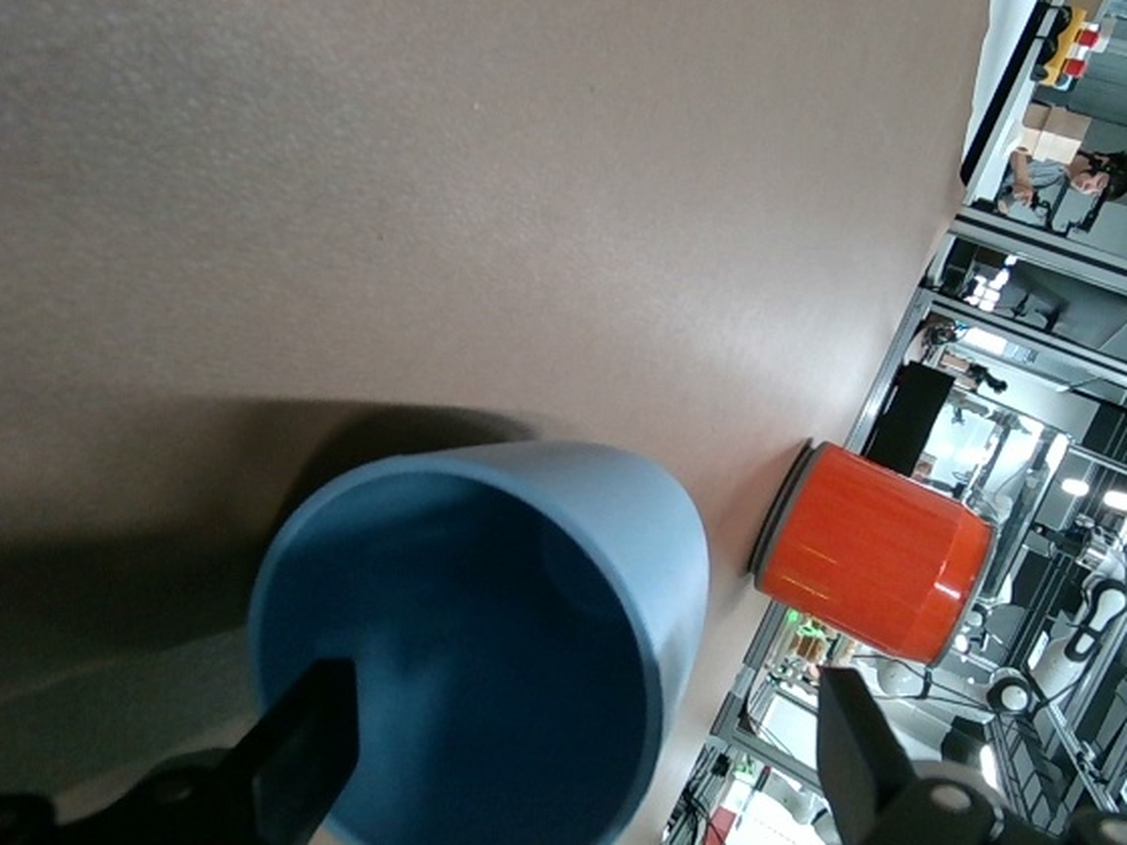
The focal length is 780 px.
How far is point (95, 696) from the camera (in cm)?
12.0
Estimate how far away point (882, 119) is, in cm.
47.4
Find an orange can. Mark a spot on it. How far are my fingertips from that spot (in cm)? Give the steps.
Where the fingertips would meet: pixel (588, 709), depth ≈ 16.4 cm
Orange can: pixel (865, 551), depth ≈ 76.1 cm
Ahead = object depth - fingertip depth = 76.1 - 16.4 = 59.7 cm
Right of the fingertips ≈ 23.3 cm
Down from the fingertips ≈ 7.2 cm
Total distance = √(ahead² + right² + down²) = √(59.7² + 23.3² + 7.2²) = 64.5 cm
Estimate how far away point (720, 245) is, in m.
0.301
